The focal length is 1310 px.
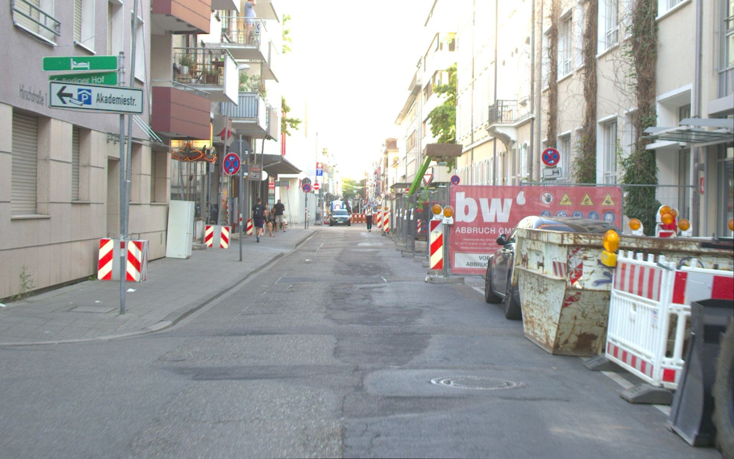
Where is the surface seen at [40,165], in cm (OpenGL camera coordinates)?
(-504, 93, -2039)

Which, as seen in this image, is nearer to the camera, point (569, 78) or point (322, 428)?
point (322, 428)

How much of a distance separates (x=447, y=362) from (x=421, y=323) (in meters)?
4.37

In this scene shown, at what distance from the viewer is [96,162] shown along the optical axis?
24151 mm

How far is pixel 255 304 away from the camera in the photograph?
66.9 feet

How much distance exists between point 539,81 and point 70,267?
3037 centimetres

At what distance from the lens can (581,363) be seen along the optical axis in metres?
12.8

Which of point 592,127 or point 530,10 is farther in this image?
point 530,10

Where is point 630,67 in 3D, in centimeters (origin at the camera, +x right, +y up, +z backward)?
(687, 404, -3383)

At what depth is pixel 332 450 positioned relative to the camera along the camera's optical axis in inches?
314

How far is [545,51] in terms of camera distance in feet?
160

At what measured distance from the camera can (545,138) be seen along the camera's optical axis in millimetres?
48568

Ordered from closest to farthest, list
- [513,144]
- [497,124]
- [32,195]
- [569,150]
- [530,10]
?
[32,195]
[569,150]
[530,10]
[513,144]
[497,124]

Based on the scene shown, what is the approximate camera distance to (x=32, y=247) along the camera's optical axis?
19.0 m

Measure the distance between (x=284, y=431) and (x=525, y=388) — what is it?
2.81m

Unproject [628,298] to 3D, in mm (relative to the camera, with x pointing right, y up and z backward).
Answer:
(2444, -682, -12139)

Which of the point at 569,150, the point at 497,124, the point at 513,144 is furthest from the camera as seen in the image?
the point at 497,124

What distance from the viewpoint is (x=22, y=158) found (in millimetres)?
18439

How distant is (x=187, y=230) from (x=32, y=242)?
1495 cm

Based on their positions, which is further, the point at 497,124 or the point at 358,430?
the point at 497,124

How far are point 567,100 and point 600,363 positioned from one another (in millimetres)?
31951

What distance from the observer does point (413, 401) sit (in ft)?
32.7

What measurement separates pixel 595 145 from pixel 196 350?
987 inches
